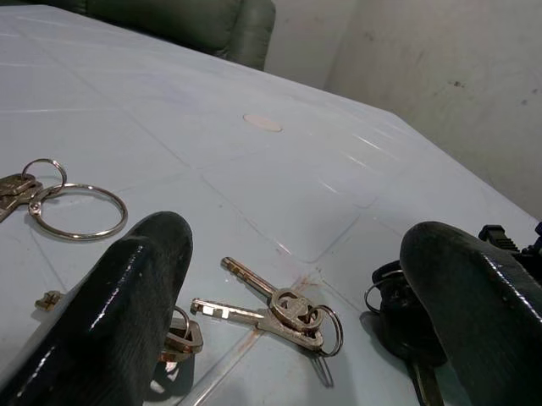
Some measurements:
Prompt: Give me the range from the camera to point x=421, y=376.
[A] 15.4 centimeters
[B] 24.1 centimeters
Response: [A] 15.4 centimeters

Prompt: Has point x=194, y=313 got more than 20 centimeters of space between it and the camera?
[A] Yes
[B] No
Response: [B] No

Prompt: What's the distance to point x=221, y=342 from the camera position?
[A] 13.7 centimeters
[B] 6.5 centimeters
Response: [A] 13.7 centimeters

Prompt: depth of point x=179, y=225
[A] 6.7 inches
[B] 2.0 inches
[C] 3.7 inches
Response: [C] 3.7 inches

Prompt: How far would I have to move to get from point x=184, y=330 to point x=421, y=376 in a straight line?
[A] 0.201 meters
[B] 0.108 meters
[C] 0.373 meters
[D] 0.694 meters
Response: [B] 0.108 meters

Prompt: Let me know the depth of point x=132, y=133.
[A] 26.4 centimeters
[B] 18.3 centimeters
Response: [A] 26.4 centimeters

